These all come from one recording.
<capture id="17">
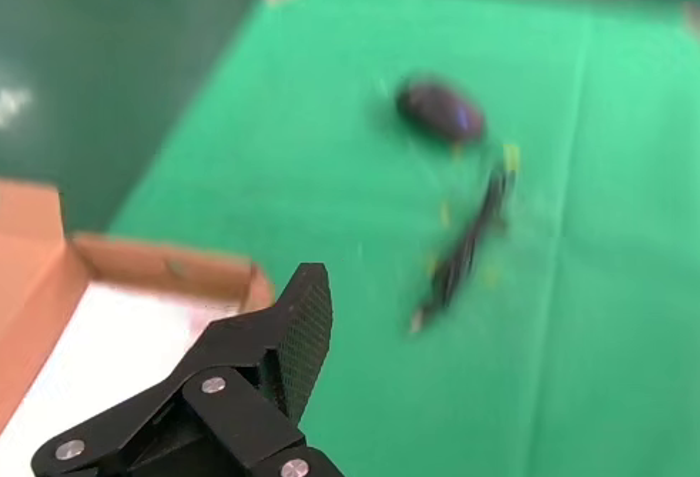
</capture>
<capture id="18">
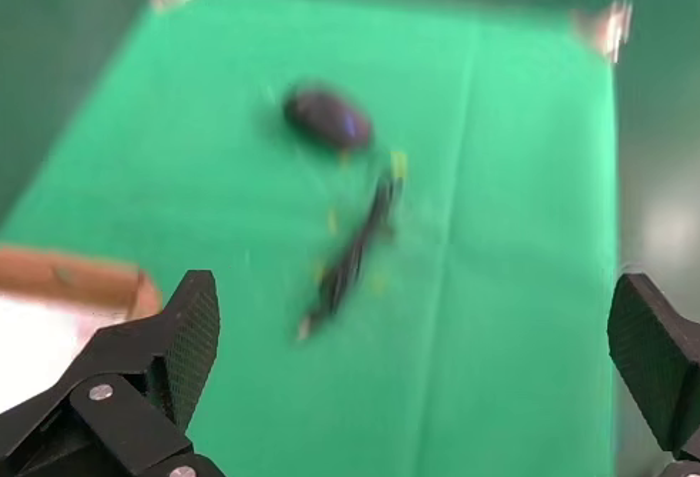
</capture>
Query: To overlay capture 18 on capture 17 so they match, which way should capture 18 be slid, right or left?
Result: right
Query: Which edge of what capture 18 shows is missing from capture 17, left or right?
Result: right
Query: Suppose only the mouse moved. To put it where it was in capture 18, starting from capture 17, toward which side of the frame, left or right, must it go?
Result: left
